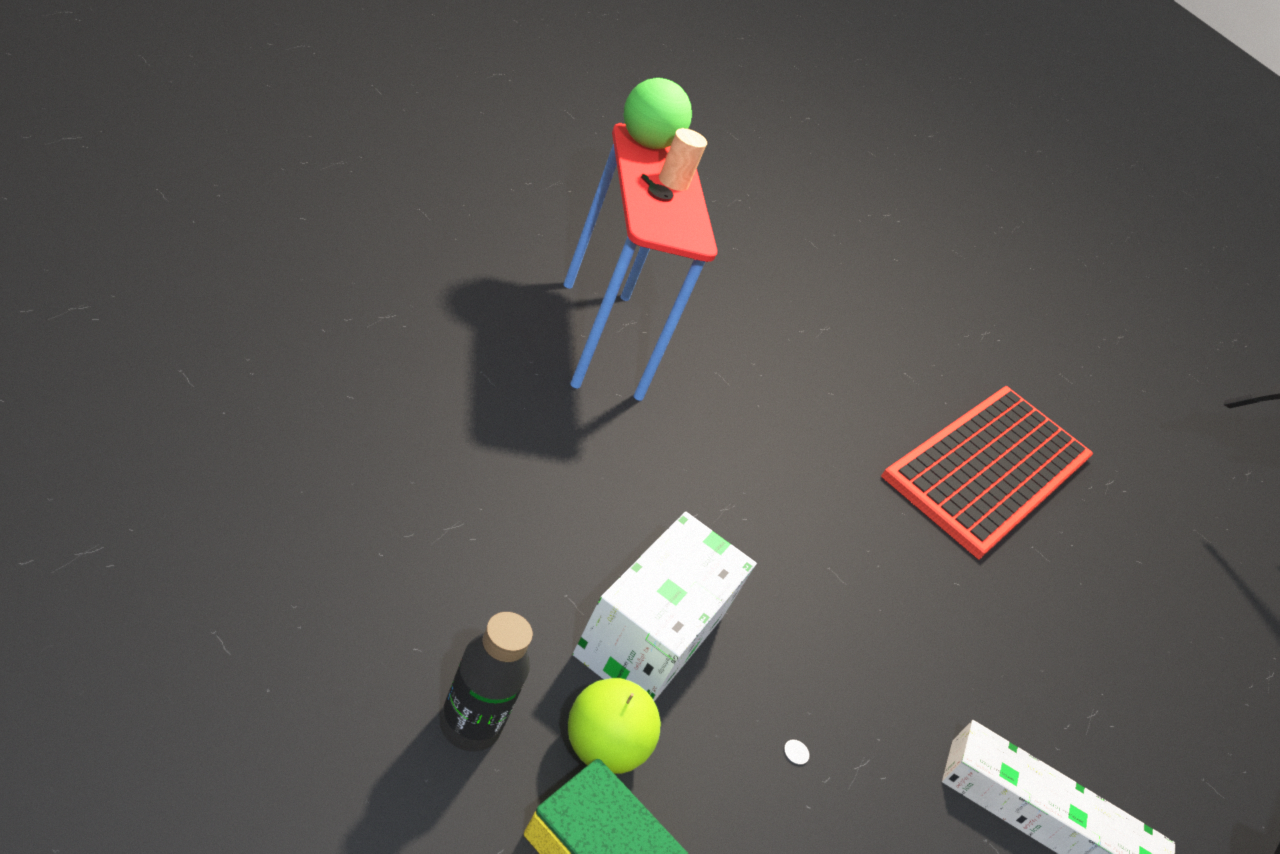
**Which of these two is further from the camera: the bottle near 487,683, the spot at 632,279?**
The spot at 632,279.

**Is it the coin near 796,752 or the key near 658,190 that's farther from the camera?**
The key.

**Which is more close to camera, the ball near 656,112 or the spot at 986,446?**
The ball near 656,112.

**please estimate depth for the spot at 629,155
(Unit: centimetres)**
About 105 cm.

**nearer the camera? the spot at 573,378 or the spot at 924,395**
The spot at 573,378.

